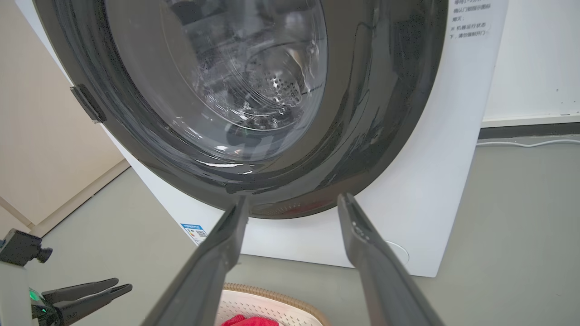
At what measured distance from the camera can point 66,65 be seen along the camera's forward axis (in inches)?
11.73

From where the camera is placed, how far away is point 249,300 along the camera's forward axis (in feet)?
1.27

